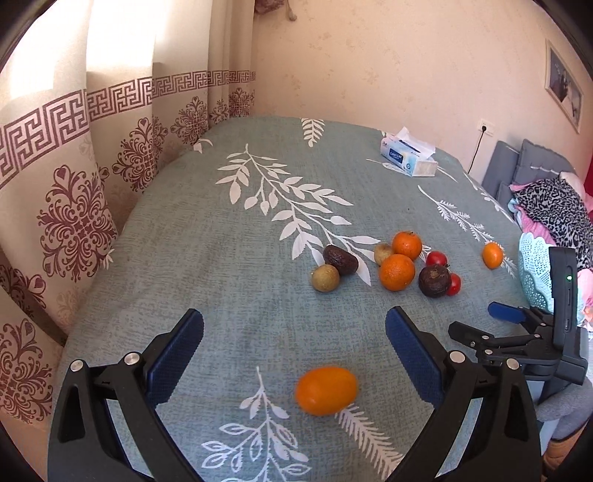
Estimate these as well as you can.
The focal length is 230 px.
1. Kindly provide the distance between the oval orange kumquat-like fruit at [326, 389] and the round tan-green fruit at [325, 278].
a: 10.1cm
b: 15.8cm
a: 10.1cm
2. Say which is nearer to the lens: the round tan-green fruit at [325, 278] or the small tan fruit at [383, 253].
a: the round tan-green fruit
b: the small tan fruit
a: the round tan-green fruit
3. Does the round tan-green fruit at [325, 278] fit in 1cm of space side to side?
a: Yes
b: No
b: No
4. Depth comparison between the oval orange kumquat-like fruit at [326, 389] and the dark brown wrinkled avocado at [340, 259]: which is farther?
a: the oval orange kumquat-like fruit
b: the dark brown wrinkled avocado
b: the dark brown wrinkled avocado
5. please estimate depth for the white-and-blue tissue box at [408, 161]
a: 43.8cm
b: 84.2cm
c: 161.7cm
a: 43.8cm
